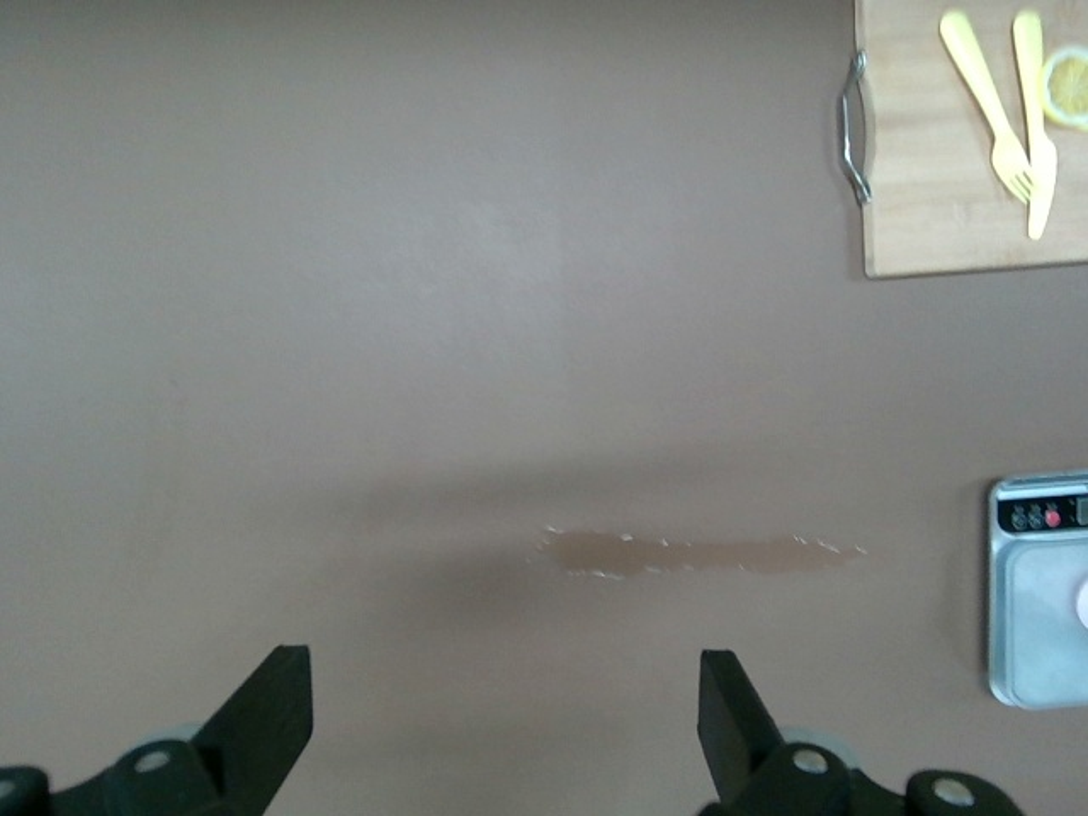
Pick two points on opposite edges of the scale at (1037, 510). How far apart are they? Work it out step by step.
Physical span: about 19.7 cm
Opposite edges: (1038, 476), (1038, 708)
Apparent span = 708 - 476 = 232 px
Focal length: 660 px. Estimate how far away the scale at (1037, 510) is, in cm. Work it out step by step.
Distance from the camera = focal length * physical span / apparent span = 660 * 19.7 / 232 = 56.0 cm
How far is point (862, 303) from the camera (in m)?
0.545
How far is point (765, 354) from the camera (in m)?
0.546
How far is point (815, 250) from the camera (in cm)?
53.9
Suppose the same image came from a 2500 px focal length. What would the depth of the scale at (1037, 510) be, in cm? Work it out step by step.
Distance from the camera = focal length * physical span / apparent span = 2500 * 19.7 / 232 = 212.3 cm
